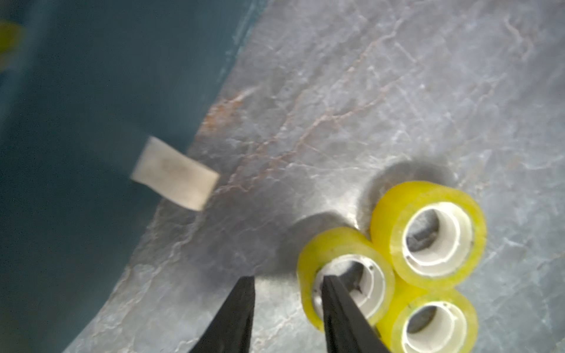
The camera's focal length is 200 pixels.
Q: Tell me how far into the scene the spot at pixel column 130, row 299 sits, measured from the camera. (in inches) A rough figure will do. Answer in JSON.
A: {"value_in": 4}
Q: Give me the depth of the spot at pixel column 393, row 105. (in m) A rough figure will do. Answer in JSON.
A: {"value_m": 0.10}
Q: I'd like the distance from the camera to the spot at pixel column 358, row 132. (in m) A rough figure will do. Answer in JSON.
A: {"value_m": 0.10}
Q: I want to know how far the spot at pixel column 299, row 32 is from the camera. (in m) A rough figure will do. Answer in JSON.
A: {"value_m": 0.09}
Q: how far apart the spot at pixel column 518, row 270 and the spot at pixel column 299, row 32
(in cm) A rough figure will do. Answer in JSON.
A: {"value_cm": 18}
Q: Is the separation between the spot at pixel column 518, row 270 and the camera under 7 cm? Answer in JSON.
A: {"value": false}
